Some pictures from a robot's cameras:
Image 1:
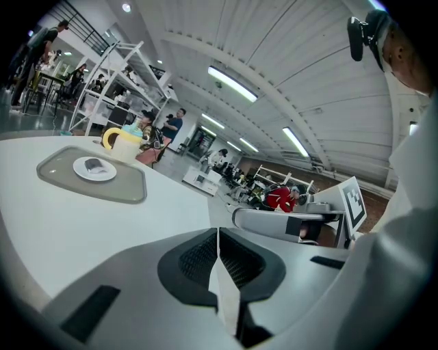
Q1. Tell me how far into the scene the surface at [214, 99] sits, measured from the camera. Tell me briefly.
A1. It's 3.25 meters away.

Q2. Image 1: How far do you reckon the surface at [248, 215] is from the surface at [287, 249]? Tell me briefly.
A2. Approximately 0.06 meters.

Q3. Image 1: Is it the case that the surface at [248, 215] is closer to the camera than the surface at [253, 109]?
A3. yes

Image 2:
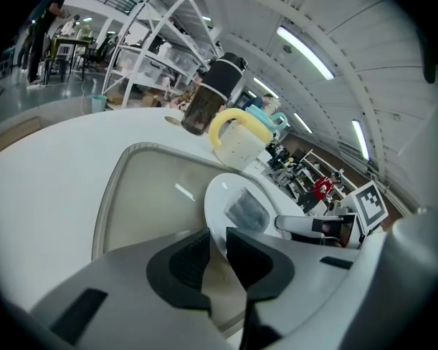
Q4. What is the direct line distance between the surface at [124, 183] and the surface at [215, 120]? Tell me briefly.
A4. Looks like 0.20 meters.

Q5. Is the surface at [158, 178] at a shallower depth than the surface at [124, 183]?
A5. no

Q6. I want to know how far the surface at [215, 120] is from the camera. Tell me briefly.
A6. Its depth is about 0.21 meters.

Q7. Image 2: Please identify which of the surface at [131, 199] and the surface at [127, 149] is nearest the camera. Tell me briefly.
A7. The surface at [131, 199] is in front.

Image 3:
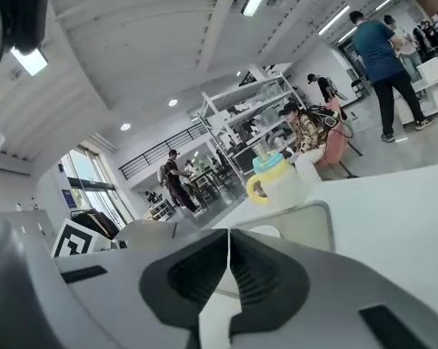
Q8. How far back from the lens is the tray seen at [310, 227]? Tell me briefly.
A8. It's roughly 0.26 meters from the lens.

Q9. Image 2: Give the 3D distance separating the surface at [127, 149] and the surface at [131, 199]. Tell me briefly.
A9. About 0.09 meters, straight-line.

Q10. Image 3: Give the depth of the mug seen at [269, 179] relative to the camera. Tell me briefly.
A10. Estimated at 0.38 meters.

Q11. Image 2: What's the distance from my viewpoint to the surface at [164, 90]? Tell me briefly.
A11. 1.40 meters from the camera.

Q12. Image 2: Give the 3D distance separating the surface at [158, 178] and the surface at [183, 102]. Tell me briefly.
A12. Approximately 1.55 meters.

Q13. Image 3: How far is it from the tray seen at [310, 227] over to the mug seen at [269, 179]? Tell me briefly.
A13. The distance is about 0.17 meters.

